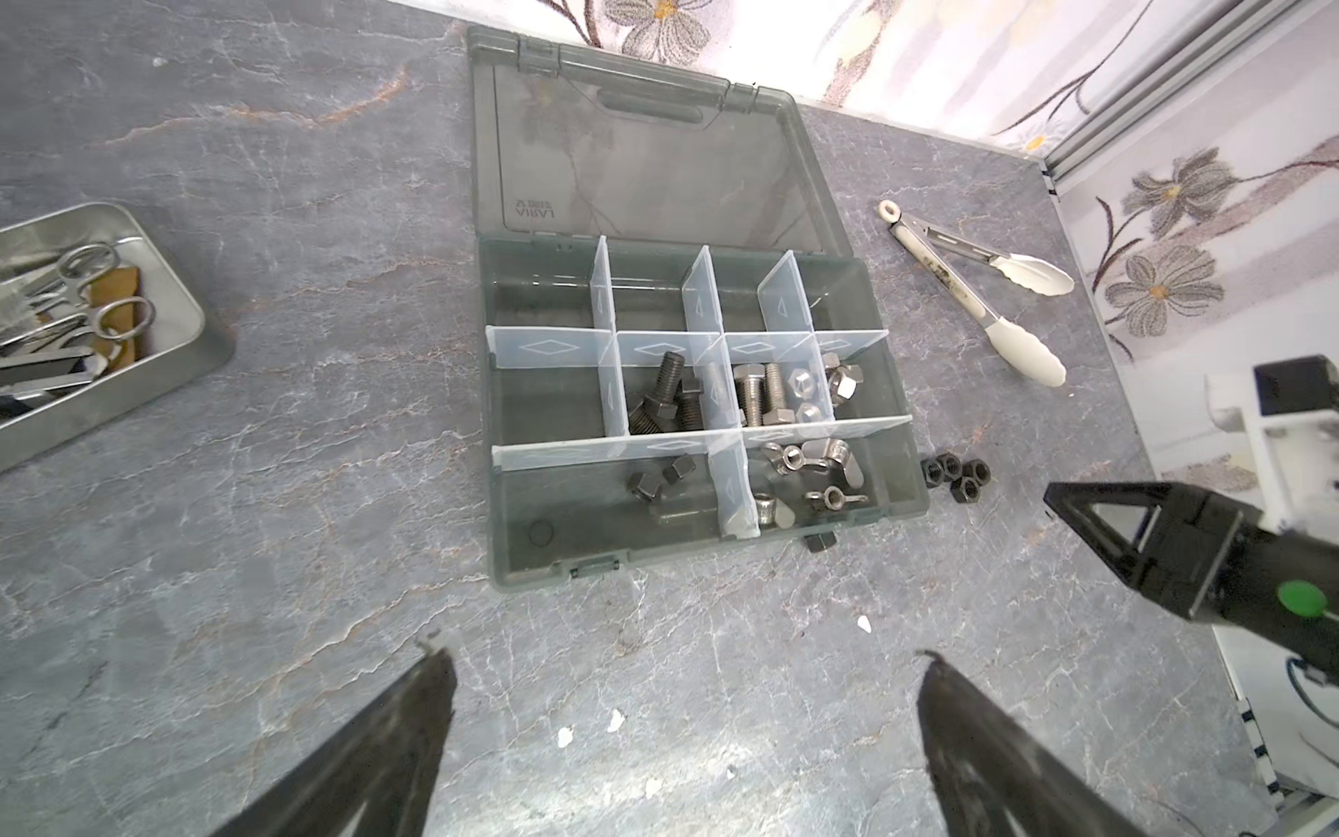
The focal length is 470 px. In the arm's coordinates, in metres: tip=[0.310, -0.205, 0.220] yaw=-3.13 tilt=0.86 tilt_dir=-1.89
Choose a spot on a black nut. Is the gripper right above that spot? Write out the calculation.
Black nut: pixel (964, 489)
Going straight down, the gripper lands at: (558, 620)
Error right in the picture ~ 0.330 m
Error up in the picture ~ 0.087 m
Picture right, in the arm's axes = (cos(yaw), sin(yaw)) = (cos(-3.13), sin(-3.13)) = (-1.000, -0.012)
Picture up, in the arm's axes = (-sin(yaw), cos(yaw)) = (0.012, -1.000)
Move = error right * picture right + error up * picture up = 0.330 * (-1.000, -0.012) + 0.087 * (0.012, -1.000) = (-0.329, -0.091) m
Goal = tip + move = (0.310, -0.205) + (-0.329, -0.091) = (-0.019, -0.296) m
Distance to move = sqrt((-0.329)**2 + (-0.091)**2) = 0.341 m
Lined up (within 0.02 m)? 0.341 >= 0.02, so no
